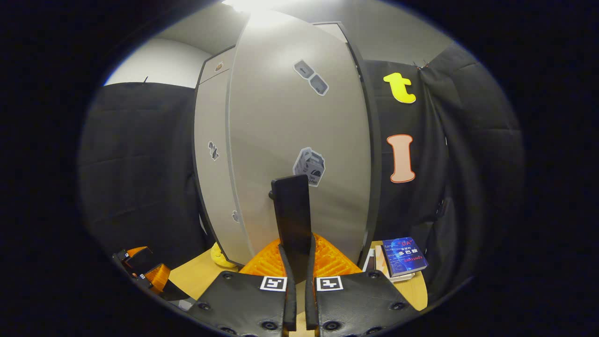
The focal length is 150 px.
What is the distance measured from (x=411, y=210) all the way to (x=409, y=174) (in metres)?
0.27

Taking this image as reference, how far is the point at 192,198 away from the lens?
1.06 m

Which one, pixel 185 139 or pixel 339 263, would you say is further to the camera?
pixel 185 139

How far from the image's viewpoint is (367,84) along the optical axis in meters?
0.23

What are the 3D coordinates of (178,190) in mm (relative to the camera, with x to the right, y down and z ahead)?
(-1106, 195, 1034)

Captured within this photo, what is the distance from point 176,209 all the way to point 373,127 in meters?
1.59

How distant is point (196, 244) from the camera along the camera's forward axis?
106.1 centimetres

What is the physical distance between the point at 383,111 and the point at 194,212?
169.9 centimetres

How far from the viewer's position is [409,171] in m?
0.74

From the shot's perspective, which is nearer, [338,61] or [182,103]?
[338,61]

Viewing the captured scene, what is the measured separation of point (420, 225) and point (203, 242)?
72.71 inches

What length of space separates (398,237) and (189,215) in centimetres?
173.4

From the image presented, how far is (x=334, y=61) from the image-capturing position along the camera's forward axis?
22.9 centimetres

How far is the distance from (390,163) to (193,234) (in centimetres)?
176.5

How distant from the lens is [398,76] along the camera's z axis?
2.120 feet

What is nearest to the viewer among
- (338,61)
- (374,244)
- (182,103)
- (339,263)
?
(339,263)

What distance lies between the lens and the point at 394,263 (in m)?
0.42

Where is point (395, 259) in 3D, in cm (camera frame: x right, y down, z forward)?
(40.8, 42.6, 44.5)

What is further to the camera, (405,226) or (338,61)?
(405,226)

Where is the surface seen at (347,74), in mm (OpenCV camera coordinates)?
(95, -223, 232)

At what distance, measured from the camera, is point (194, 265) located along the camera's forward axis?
1.649 ft

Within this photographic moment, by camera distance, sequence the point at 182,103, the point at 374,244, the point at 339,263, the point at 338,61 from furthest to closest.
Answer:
the point at 182,103 → the point at 374,244 → the point at 338,61 → the point at 339,263

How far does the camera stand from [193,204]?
1063mm
